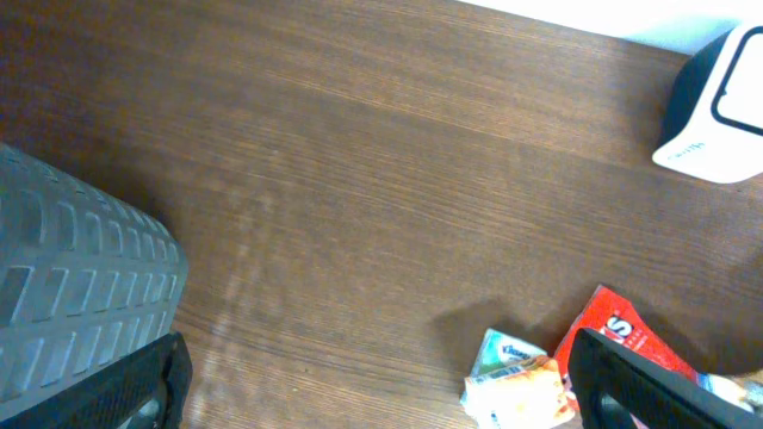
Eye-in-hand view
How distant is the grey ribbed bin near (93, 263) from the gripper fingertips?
8.4 inches, roughly.

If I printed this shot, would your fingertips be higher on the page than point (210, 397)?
Yes.

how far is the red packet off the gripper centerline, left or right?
It's 8.4 inches right.

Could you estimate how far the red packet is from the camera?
About 14.4 inches from the camera.

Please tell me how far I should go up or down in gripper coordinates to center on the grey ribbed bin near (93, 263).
Move 2.1 inches down.

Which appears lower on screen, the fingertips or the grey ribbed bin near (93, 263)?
In the frame, the fingertips appear lower than the grey ribbed bin near (93, 263).

